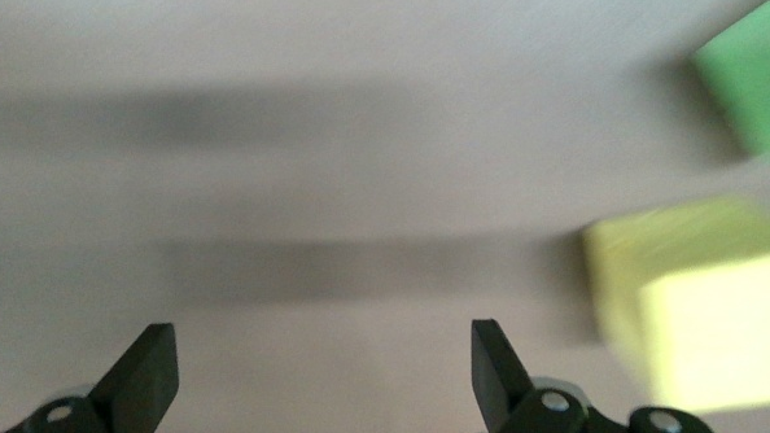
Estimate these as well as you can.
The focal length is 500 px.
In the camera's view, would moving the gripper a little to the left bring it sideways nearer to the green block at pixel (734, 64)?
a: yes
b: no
b
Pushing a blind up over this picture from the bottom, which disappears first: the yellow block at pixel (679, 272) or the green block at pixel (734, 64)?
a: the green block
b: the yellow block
b
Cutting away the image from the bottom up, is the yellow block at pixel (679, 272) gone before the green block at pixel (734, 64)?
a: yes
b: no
a
